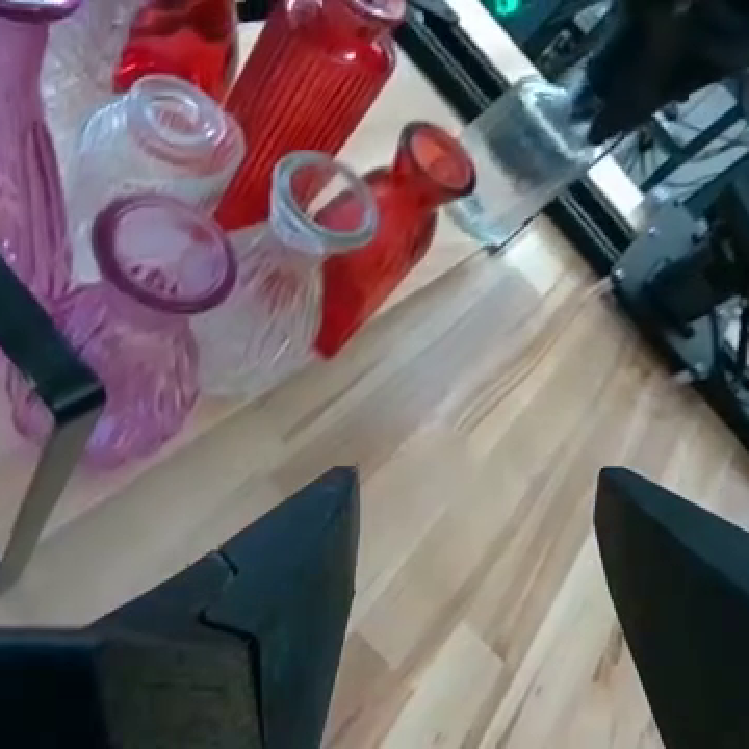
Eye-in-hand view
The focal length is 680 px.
Q: If a second camera were placed far out along the first camera's view direction, facing back at it, which object would it see as more distant, the red vase at (319, 69) or the pink vase at (161, 246)?
A: the pink vase
Q: If the red vase at (319, 69) and the pink vase at (161, 246) exchange spots in this image, where does the red vase at (319, 69) sit relative to the pink vase at (161, 246), left or right?
A: left
Q: Moving the center of a region of interest from the pink vase at (161, 246) over to the red vase at (319, 69), is the horizontal move to the right or left?
A: right
